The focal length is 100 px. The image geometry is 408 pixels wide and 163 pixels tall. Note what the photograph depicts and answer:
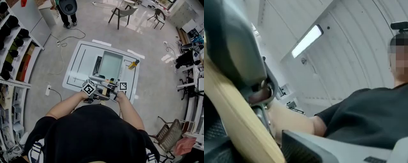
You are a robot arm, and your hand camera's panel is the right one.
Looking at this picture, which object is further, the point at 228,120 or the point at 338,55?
the point at 338,55

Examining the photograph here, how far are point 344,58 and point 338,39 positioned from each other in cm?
38.5

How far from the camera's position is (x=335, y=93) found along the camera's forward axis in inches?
103.90

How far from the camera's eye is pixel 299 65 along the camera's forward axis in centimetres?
307.9

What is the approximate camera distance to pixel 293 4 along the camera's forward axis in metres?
1.996

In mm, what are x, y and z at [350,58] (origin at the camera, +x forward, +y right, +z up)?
(1934, 853, 425)

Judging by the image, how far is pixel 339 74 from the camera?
89.75 inches

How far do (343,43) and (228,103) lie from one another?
2.094m

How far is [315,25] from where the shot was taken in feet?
5.396

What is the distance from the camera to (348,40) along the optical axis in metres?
1.772

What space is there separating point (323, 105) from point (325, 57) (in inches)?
61.69

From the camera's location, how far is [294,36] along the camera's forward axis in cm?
254.0

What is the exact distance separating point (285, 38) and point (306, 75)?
1.302 metres

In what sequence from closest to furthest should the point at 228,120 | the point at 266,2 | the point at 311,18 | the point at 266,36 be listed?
the point at 228,120 → the point at 311,18 → the point at 266,2 → the point at 266,36

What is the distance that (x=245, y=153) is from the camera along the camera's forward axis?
51mm

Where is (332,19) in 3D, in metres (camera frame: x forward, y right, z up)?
(1.712, 0.550, 1.101)

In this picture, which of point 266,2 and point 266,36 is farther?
point 266,36

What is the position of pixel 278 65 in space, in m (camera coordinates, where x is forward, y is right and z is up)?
(3.812, -1.066, 0.651)

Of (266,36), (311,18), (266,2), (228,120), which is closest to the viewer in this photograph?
(228,120)

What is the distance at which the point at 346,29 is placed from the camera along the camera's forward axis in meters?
1.673

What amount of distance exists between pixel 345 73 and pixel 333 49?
1.835 feet

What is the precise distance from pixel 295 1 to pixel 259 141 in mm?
2623

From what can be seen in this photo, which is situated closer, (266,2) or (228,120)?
(228,120)
